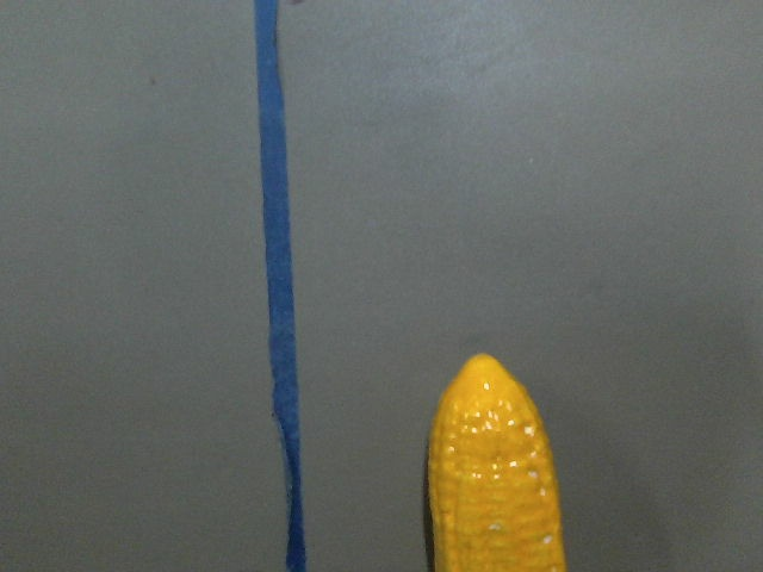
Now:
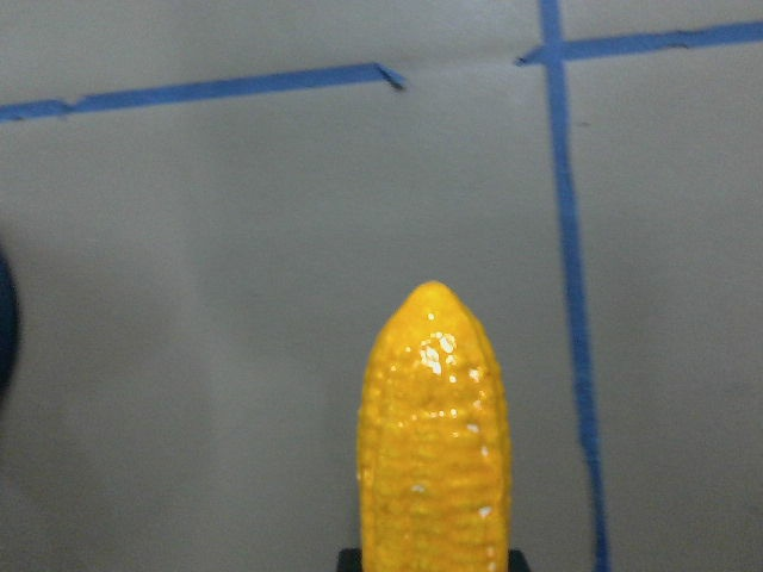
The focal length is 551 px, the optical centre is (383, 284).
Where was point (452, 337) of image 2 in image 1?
moved
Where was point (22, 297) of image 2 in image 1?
out of view
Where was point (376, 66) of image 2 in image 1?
out of view
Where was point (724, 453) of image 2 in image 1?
hidden
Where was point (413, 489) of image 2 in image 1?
moved
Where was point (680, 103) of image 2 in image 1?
out of view
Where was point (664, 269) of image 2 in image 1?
[385, 187]
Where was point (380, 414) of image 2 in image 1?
moved
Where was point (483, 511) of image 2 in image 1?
moved
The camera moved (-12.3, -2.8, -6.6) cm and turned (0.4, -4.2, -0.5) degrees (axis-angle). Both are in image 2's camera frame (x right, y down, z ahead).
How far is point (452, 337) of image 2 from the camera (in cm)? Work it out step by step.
Match in image 1: it moved, so can't triangulate
Depth by eye ≈ 13.9 cm
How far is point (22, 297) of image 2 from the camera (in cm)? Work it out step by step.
Match in image 1: out of view, so can't triangulate
Depth by eye ≈ 31.5 cm
